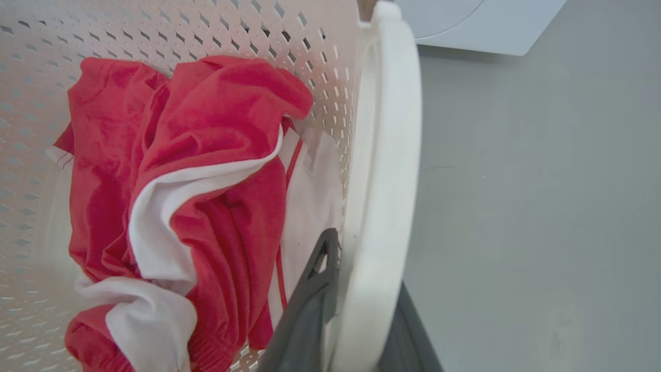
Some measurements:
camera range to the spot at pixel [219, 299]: 11.9 cm
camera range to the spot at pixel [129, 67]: 17.8 cm
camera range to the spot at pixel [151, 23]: 15.5 cm
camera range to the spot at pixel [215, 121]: 12.0 cm
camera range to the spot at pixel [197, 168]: 11.1 cm
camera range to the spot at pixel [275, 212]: 14.1 cm
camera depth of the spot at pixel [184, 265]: 11.7 cm
